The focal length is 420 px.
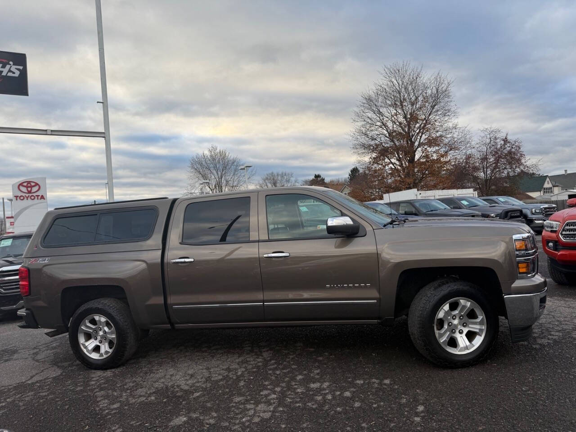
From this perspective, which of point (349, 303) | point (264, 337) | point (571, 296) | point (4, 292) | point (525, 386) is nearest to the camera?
point (525, 386)

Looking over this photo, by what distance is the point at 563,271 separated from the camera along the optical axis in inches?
248

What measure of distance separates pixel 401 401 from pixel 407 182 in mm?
33740

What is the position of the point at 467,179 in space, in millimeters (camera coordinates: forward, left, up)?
(44844, -19104, 3859)

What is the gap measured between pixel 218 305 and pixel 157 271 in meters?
0.73

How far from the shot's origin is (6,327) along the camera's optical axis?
705 cm

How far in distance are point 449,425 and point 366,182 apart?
3577 centimetres

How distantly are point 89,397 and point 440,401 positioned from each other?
3040mm

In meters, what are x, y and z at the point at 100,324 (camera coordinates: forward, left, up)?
(4.52, 2.01, -1.17)

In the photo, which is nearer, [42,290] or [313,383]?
[313,383]

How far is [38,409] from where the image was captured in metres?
3.65

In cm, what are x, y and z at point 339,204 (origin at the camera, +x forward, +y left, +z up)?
(422, -52, 12)

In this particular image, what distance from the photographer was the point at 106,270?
4438 mm

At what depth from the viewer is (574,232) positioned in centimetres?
599

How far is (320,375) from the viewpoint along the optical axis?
12.6 feet

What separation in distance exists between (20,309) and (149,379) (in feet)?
6.60

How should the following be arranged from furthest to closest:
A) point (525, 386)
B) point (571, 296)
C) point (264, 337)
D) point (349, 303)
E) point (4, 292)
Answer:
1. point (4, 292)
2. point (571, 296)
3. point (264, 337)
4. point (349, 303)
5. point (525, 386)

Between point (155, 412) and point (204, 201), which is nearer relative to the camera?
point (155, 412)

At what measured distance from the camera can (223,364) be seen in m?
4.36

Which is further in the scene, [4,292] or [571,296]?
[4,292]

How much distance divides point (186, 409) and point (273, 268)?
4.73 feet

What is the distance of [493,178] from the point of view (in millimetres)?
43719

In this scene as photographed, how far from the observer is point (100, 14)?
1352 centimetres
